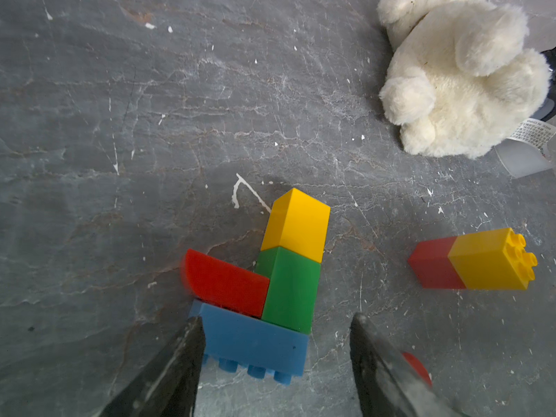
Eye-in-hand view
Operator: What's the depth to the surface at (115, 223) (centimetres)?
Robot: ~13.3 cm.
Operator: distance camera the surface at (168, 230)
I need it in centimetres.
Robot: ~14.4 cm.
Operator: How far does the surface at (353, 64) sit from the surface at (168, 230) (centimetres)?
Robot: ~27.7 cm.
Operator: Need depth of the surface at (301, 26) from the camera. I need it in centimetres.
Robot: ~25.6 cm.
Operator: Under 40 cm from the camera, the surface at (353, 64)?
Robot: Yes.
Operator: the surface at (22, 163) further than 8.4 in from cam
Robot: No.
